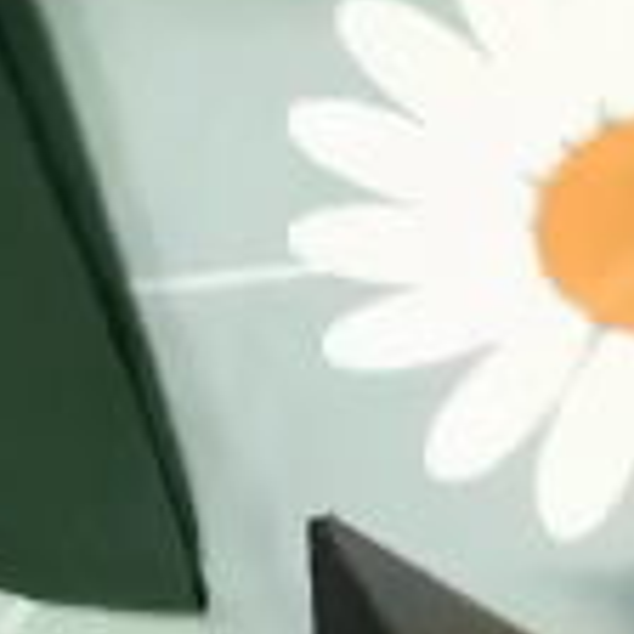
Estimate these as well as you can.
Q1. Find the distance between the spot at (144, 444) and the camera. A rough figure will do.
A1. 28 cm

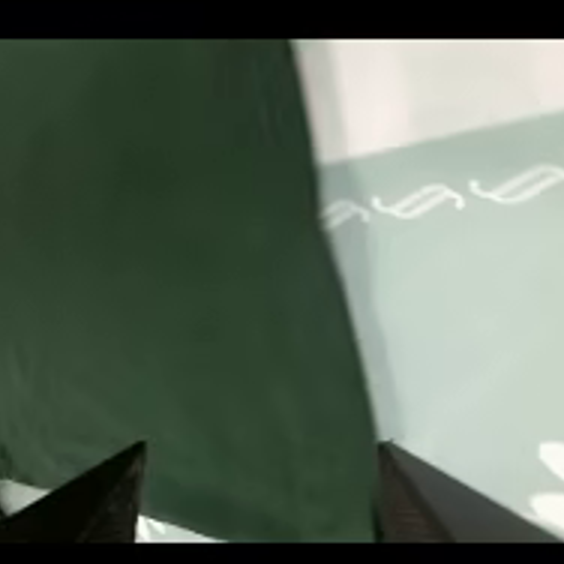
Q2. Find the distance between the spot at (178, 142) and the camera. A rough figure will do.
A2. 29 cm

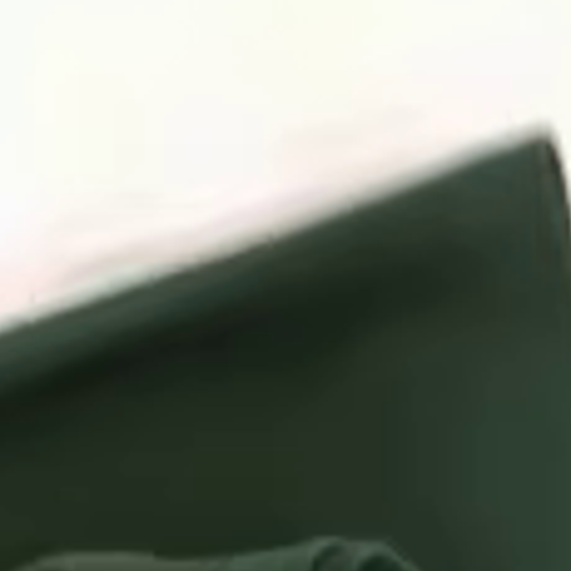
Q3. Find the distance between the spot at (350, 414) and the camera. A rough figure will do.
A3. 29 cm

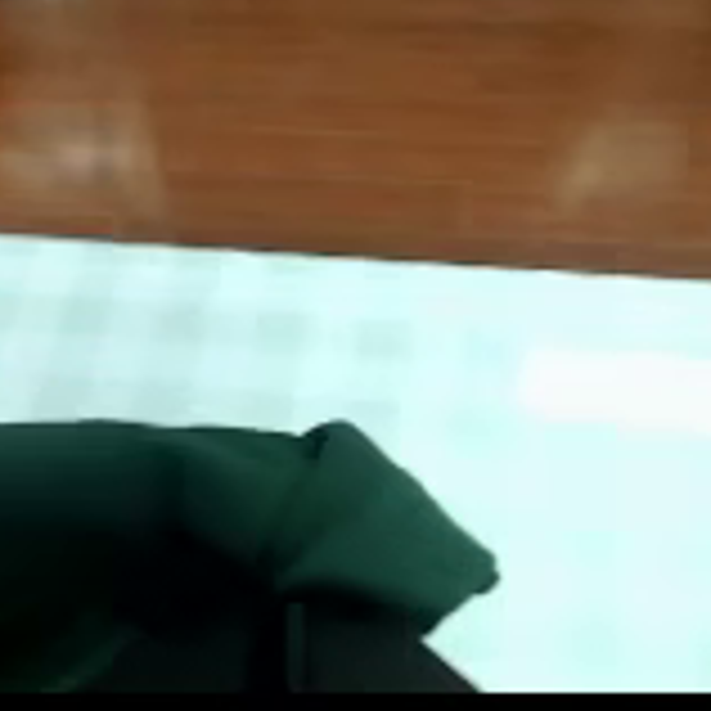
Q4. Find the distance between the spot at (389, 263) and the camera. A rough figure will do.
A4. 85 cm

